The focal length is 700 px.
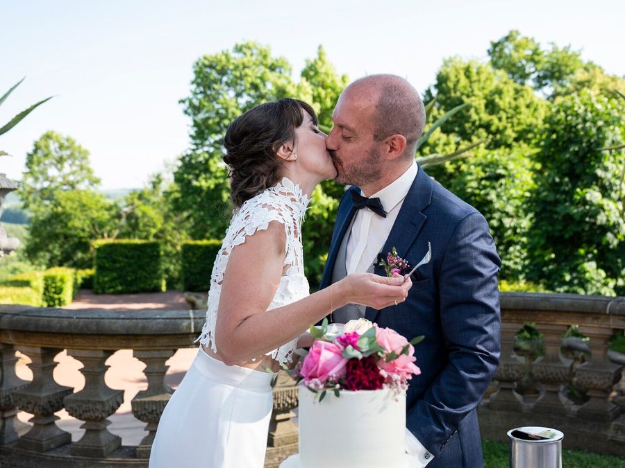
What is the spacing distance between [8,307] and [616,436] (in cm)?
436

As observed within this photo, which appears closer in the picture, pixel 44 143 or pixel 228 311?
pixel 228 311

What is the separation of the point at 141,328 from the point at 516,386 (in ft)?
10.5

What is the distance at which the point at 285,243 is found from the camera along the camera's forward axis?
7.13ft

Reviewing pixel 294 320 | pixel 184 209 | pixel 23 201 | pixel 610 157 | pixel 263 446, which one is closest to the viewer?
pixel 294 320

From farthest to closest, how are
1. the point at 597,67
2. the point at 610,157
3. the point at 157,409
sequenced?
1. the point at 597,67
2. the point at 610,157
3. the point at 157,409

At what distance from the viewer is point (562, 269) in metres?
9.63

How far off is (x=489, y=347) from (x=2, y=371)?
3.71m

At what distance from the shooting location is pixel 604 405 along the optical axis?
5.10m

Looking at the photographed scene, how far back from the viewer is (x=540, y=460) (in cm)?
207

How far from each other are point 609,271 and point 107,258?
23.5 metres

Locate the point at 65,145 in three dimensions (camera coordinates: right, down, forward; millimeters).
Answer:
(-16919, -6095, 48227)

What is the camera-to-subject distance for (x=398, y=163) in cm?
241

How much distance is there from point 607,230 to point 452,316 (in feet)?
26.7

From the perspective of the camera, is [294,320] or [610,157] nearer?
[294,320]

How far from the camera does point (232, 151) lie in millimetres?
2399

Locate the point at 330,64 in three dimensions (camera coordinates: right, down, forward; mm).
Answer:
(702, -6724, 27569)

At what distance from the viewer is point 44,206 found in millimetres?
43058

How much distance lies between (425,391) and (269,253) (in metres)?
0.68

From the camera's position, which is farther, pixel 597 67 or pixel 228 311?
pixel 597 67

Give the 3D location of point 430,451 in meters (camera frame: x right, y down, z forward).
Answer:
(0.35, 0.64, 2.06)

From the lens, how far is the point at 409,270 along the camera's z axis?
2.23 meters

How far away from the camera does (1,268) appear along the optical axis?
37403 mm
